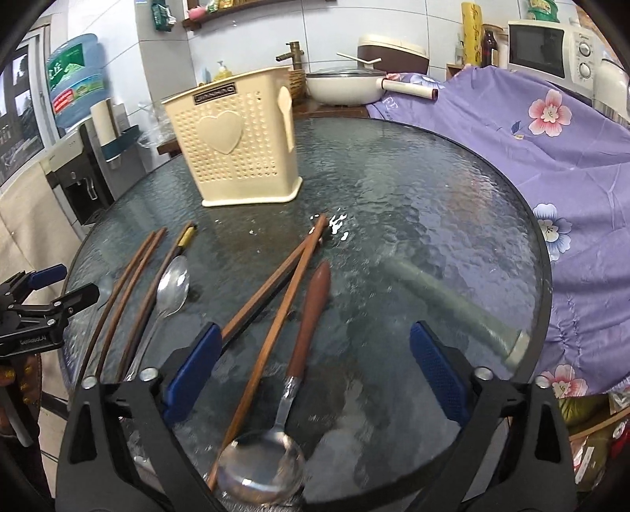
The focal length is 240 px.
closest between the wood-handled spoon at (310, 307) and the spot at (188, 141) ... The wood-handled spoon at (310, 307).
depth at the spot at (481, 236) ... 8.3 inches.
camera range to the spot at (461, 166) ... 12.9 inches.
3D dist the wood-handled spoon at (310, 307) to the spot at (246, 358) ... 2.3 inches.
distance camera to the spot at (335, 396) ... 5.0 inches.
